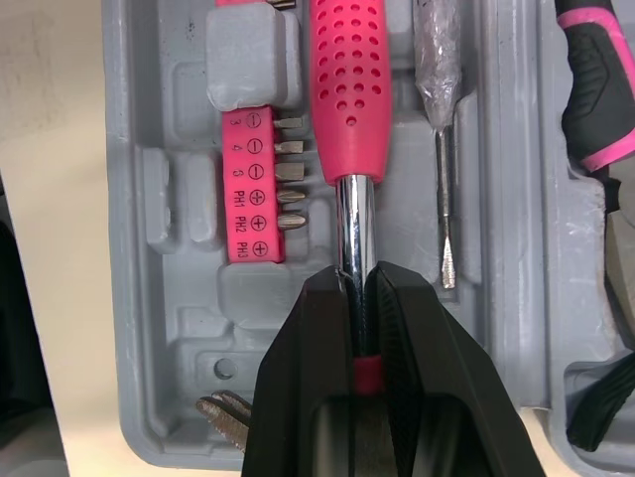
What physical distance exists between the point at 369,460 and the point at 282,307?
0.05m

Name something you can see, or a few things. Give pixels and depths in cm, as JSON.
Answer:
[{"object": "pink-handled hammer", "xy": [349, 89], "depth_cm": 10.0}]

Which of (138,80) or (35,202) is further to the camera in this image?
(35,202)

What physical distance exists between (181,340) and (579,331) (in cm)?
12.5

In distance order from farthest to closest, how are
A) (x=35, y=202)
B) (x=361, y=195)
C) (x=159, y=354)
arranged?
(x=35, y=202)
(x=159, y=354)
(x=361, y=195)

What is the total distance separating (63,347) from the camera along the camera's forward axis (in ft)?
0.48

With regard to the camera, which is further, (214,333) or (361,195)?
(214,333)

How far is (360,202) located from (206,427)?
0.294 feet

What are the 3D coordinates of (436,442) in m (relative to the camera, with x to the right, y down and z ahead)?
(0.018, 0.032, 0.061)

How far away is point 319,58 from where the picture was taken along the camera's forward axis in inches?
4.11

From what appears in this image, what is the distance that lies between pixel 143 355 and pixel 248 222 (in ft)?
0.17

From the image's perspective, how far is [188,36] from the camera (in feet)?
0.45

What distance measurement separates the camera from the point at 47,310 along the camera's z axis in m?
0.15

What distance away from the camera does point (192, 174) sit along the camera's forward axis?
122 mm

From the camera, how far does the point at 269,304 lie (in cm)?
12.1

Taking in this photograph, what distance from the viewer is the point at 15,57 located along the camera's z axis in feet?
0.50

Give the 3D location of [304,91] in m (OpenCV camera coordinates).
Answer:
(-0.005, -0.046, 0.123)

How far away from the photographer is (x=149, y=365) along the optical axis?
0.398 feet
